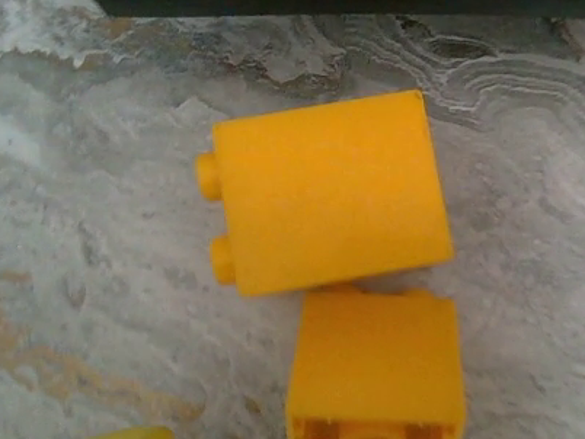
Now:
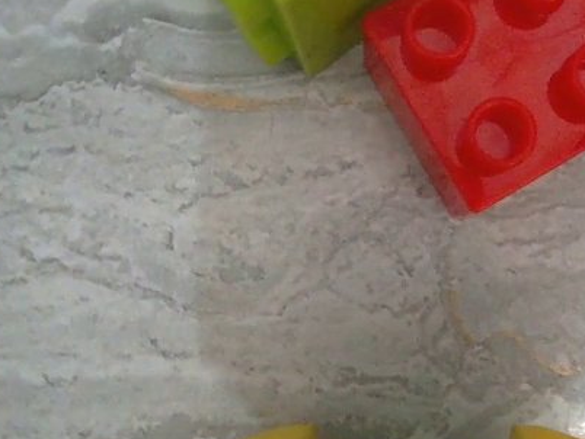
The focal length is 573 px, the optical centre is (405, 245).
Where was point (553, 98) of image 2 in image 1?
out of view
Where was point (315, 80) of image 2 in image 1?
out of view
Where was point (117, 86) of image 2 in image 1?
out of view
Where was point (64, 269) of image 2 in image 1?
out of view
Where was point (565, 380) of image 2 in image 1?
out of view
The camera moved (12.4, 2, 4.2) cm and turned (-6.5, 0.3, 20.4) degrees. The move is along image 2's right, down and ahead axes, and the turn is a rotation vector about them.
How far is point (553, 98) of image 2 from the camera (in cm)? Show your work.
Match in image 1: out of view, so can't triangulate
Depth ≈ 7.8 cm
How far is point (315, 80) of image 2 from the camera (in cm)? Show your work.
Match in image 1: out of view, so can't triangulate
Depth ≈ 9.7 cm
